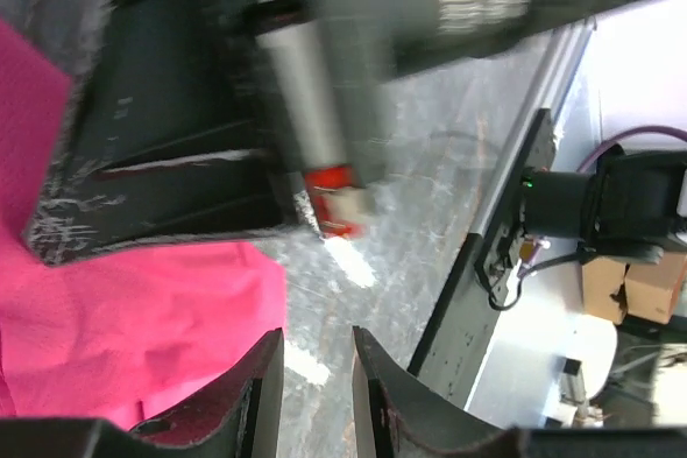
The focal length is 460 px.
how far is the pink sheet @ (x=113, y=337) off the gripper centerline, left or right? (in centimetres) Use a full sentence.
For the fingers to line up with the pink sheet @ (x=113, y=337), the hand should shift 7.2 cm to the left.
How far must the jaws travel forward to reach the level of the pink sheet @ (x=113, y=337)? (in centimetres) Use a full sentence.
Along the gripper's pointing direction, the pink sheet @ (x=113, y=337) lies ahead of the fingertips by 0.7 cm.
